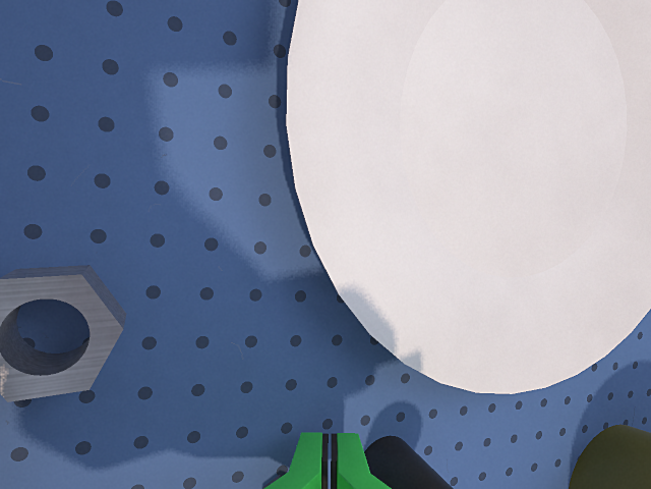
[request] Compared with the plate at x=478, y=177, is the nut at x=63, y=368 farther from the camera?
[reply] no
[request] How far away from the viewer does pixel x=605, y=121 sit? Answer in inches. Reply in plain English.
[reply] Pixel x=605, y=121 sits 7.9in from the camera.
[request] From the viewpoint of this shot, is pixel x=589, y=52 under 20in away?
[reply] yes
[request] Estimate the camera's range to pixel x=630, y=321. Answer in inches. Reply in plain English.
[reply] From where the picture was taken, pixel x=630, y=321 is about 8.1in away.
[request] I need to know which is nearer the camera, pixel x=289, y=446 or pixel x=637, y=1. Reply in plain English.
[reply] Between pixel x=289, y=446 and pixel x=637, y=1, the one more in the foreground is pixel x=289, y=446.
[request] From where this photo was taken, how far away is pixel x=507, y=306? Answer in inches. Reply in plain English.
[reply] Pixel x=507, y=306 lies at roughly 7.2in from the camera.
